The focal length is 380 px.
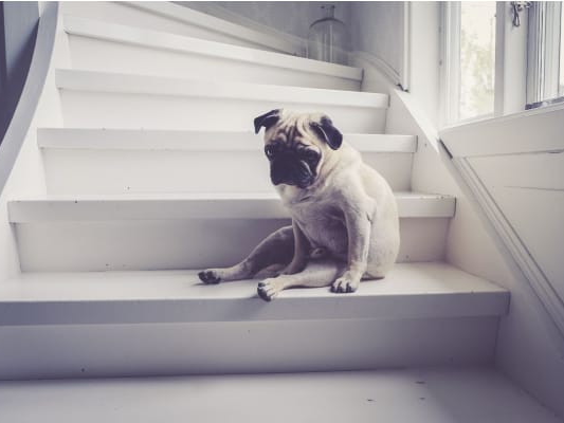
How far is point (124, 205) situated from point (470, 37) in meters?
1.43

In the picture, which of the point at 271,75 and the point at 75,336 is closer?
the point at 75,336

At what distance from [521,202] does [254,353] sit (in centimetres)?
73

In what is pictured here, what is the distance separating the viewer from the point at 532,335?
81cm

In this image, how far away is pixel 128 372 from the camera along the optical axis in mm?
897

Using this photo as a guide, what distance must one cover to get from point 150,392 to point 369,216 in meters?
0.62

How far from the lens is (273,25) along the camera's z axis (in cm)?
256

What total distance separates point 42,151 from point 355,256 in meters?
1.00

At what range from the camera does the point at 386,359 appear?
0.93m

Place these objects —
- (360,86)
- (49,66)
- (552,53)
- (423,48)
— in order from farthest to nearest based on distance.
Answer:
(360,86) > (423,48) > (49,66) > (552,53)

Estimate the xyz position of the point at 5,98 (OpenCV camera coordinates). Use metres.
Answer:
(-1.06, -0.43, 1.48)

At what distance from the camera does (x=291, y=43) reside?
8.22 feet

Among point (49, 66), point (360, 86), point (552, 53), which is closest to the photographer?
point (552, 53)

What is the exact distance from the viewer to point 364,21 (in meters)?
2.21

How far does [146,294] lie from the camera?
2.80 feet

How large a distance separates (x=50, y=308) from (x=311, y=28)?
2243mm

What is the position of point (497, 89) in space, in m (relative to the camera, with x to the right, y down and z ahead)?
(0.66, -0.37, 1.15)

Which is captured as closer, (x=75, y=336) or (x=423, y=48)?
(x=75, y=336)

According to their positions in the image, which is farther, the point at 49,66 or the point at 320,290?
the point at 49,66

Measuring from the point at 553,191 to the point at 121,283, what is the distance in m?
1.01

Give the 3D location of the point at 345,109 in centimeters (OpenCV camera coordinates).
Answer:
(27, -43, 160)

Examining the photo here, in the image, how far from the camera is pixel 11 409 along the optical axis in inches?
30.2

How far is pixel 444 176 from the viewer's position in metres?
1.20
